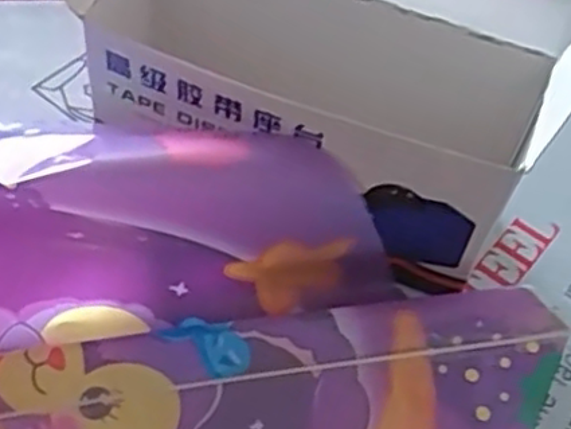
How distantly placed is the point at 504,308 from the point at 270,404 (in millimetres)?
115

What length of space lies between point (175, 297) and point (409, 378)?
0.398ft

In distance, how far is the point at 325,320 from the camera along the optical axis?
37.6 cm

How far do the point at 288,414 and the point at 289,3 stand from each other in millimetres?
217

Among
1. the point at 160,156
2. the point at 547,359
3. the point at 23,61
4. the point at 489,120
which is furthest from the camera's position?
the point at 23,61

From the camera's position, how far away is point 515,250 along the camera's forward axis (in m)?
0.456

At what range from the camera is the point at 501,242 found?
45.7cm

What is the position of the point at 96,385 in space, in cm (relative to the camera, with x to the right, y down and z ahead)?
(-8.5, 7.7, 35.8)

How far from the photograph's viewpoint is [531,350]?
0.375 meters

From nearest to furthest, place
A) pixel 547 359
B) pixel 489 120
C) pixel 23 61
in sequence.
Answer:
pixel 547 359
pixel 489 120
pixel 23 61

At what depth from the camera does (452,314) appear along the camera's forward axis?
37.9 cm

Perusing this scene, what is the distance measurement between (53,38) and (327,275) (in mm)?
244

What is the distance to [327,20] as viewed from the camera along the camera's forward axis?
44.1cm

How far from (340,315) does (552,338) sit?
0.095 m

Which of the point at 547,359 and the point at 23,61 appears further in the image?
the point at 23,61

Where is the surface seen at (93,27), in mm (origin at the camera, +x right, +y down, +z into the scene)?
(-92, -89, 388)

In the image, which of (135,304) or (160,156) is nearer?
(160,156)

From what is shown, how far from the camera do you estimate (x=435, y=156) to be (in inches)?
13.93

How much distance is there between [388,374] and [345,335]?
0.026m

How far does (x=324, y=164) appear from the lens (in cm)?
37.5

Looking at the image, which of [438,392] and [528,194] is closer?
[438,392]

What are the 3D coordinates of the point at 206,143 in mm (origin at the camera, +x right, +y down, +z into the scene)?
(-34, -30, 350)

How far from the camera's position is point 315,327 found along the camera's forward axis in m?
0.372
